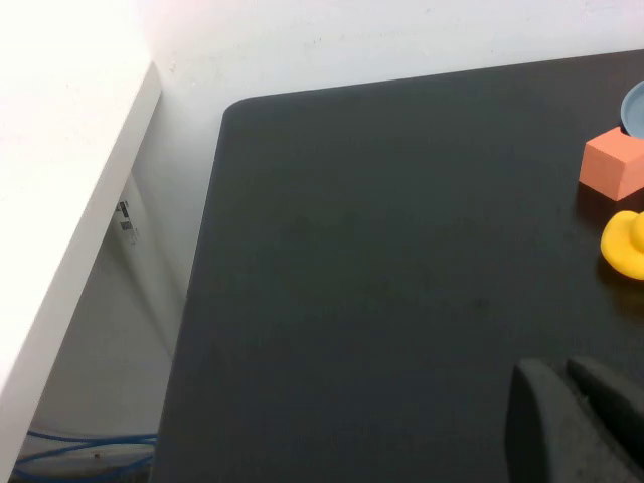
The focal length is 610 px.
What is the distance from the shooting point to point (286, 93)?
0.73 m

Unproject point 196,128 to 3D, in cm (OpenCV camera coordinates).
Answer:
(-15.9, -14.9, 76.7)

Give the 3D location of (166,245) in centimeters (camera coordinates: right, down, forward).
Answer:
(-22.8, -0.3, 88.8)

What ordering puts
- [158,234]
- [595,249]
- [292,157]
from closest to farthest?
[595,249], [292,157], [158,234]

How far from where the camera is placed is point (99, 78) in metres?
0.68

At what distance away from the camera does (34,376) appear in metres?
0.36

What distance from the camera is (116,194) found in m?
0.54

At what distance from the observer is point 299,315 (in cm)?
43.2

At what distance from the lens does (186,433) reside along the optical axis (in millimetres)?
363

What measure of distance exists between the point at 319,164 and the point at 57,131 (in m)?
0.25

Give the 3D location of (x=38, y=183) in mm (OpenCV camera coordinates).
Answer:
(-236, -53, 511)

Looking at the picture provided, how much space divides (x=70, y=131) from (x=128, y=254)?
300 mm

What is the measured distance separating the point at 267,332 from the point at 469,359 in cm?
13.6

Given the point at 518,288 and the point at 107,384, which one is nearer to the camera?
the point at 518,288

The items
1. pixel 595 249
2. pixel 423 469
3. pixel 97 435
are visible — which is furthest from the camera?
pixel 97 435

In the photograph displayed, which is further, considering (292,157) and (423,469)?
(292,157)

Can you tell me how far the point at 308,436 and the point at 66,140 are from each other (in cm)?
37.5

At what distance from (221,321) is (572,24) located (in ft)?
1.76

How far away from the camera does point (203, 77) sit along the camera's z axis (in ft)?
2.38

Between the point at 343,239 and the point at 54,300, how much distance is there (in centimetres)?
21.6

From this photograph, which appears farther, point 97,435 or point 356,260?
point 97,435

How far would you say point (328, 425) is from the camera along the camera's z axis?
1.178 feet

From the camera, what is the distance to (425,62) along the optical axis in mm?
722
